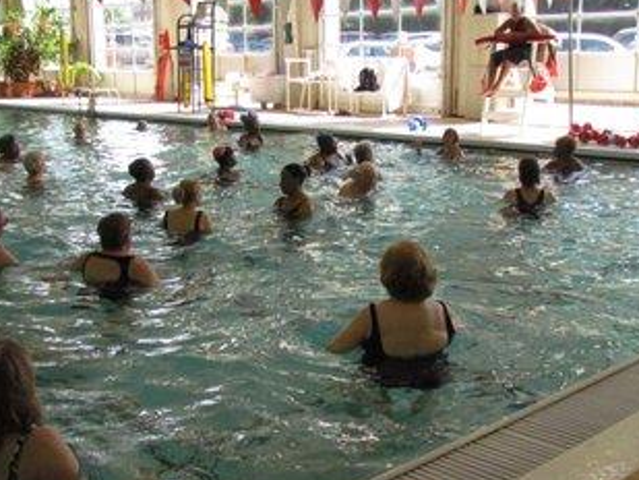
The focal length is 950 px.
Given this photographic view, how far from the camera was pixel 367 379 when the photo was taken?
4.57 m

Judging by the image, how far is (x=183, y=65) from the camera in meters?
19.7

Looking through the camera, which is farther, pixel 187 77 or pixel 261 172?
pixel 187 77

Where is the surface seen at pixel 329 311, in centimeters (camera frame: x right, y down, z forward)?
(6, 44, 589)

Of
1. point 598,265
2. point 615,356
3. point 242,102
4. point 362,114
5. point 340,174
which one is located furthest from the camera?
point 242,102

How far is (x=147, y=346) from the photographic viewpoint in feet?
17.2

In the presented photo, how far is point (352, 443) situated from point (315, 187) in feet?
21.5

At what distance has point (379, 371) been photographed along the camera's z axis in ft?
15.1

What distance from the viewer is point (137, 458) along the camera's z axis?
3.87 m

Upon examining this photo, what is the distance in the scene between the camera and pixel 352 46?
65.8 ft

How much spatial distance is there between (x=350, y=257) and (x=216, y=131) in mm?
9427

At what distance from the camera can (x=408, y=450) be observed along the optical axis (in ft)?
12.9

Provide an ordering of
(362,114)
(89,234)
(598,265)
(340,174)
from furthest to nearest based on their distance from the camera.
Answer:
1. (362,114)
2. (340,174)
3. (89,234)
4. (598,265)

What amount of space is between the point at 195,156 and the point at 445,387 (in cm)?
942

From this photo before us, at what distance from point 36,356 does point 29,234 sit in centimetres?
337

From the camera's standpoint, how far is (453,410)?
14.2 feet

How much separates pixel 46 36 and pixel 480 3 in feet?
46.2

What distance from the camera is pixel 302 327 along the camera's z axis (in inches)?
219

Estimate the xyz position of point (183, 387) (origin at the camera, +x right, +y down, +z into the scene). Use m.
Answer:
(-0.67, 0.73, 4.66)

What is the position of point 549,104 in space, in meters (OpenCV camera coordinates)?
(4.29, -2.53, 17.86)

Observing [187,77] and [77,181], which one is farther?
[187,77]

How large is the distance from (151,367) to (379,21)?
619 inches

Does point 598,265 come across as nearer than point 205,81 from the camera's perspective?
Yes
